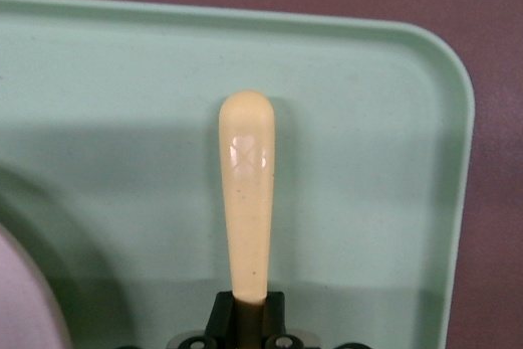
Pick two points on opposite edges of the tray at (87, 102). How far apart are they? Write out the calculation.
Real size ≈ 13.4 cm
Edge pixels: (192, 328), (216, 9)
Size in the image = √((216 − 192)² + (328 − 9)²) = 320 px
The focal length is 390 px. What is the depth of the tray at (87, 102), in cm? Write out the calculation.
Depth = focal length × real size / size in the image = 390 × 13.4 / 320 = 16.3 cm
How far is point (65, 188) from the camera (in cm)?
16.6
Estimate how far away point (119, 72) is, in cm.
16.2
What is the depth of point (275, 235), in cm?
16.6
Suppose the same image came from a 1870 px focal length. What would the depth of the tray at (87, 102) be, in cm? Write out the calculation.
Depth = focal length × real size / size in the image = 1870 × 13.4 / 320 = 78.3 cm
